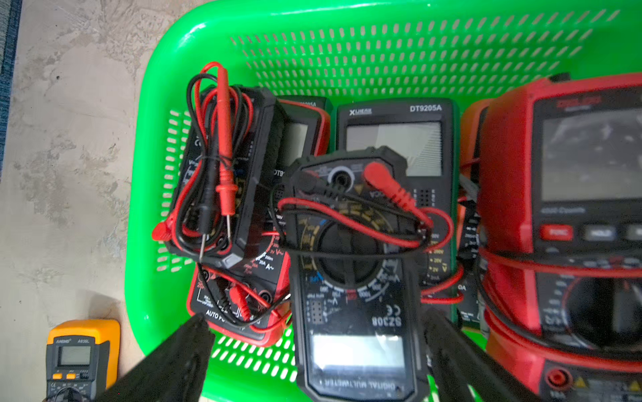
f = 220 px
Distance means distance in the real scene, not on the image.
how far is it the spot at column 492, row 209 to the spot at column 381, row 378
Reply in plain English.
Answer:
Straight-line distance, the spot at column 492, row 209 to the spot at column 381, row 378: 10.6 cm.
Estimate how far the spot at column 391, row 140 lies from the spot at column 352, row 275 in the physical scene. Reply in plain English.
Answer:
The estimated distance from the spot at column 391, row 140 to the spot at column 352, row 275 is 9.2 cm.
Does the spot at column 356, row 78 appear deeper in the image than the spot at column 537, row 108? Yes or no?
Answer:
yes
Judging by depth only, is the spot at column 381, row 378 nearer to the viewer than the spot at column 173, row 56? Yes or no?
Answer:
yes
